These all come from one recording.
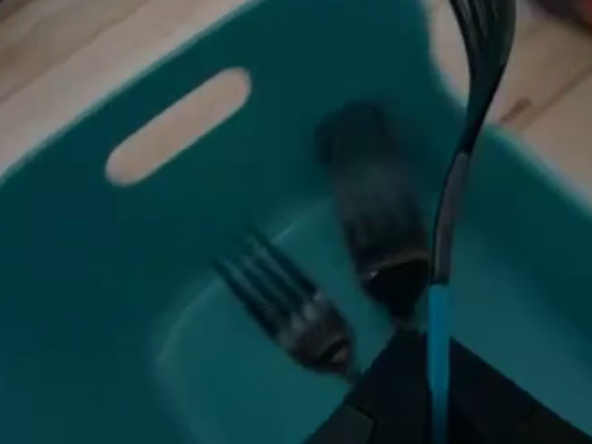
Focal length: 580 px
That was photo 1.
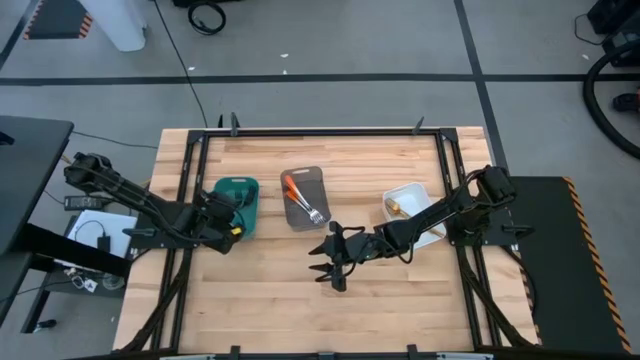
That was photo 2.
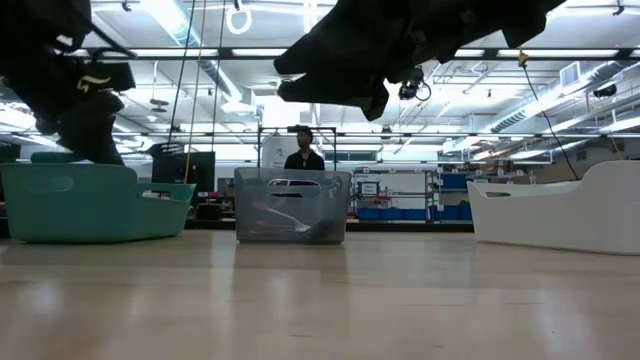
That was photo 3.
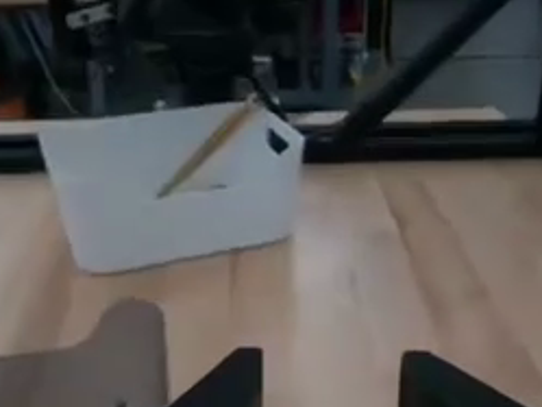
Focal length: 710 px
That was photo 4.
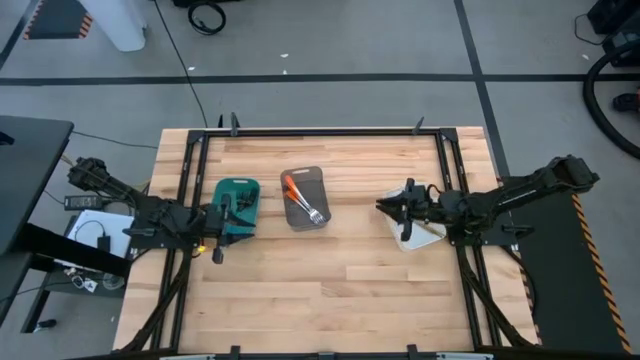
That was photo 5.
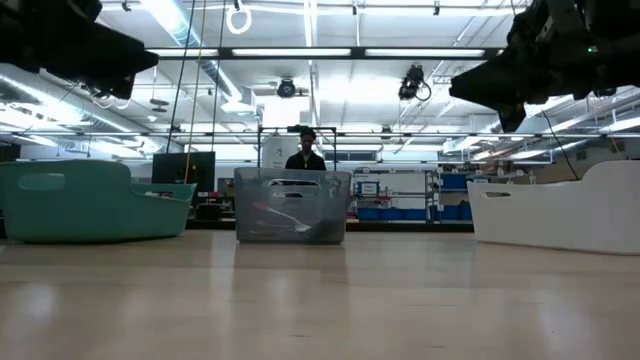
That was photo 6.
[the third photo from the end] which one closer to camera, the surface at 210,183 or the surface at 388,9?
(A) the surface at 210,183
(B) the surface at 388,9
(A)
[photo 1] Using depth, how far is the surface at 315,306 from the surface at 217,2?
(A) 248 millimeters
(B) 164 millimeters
(B)
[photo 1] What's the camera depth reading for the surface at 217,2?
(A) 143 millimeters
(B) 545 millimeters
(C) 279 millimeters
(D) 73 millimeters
(C)
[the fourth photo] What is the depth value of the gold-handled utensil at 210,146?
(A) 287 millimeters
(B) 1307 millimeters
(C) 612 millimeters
(C)
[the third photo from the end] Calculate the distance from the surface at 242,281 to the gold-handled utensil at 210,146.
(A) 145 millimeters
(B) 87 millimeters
(A)
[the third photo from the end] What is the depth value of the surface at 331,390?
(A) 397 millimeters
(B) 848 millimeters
(A)
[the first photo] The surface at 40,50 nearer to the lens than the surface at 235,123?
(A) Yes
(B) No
(B)
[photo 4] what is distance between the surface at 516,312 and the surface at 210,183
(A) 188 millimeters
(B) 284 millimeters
(B)
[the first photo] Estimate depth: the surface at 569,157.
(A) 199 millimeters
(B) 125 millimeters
(A)
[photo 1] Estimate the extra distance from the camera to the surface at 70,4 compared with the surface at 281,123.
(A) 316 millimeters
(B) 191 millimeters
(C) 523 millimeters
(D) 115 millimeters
(D)
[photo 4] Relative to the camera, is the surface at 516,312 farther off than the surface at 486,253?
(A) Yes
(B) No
(B)
